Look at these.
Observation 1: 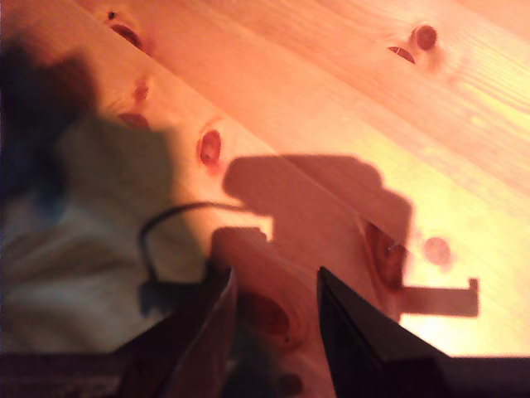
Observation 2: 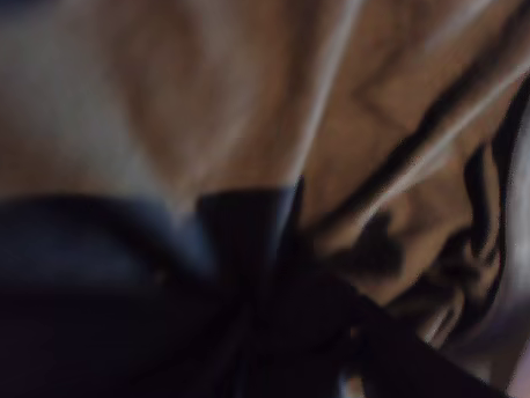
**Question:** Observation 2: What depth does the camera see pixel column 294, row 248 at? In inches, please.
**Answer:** Looking through the camera, pixel column 294, row 248 is about 4.8 in away.

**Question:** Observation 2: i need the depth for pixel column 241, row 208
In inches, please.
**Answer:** The camera sees pixel column 241, row 208 at a depth of 4.4 in.

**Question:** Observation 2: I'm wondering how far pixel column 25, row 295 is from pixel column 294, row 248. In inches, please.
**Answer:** The estimated distance from pixel column 25, row 295 to pixel column 294, row 248 is 2.2 in.

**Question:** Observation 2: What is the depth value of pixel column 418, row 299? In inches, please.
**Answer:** Pixel column 418, row 299 sits 5.8 in from the camera.

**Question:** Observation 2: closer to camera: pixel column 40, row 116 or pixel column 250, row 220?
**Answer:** Comparing how far pixel column 40, row 116 and pixel column 250, row 220 are from the camera, the nearer is pixel column 40, row 116.

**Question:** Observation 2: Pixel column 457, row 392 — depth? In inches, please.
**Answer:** Pixel column 457, row 392 has a depth from the camera of 3.3 in.

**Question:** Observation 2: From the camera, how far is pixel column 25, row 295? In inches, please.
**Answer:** The z-distance from the camera to pixel column 25, row 295 is 4.0 in.

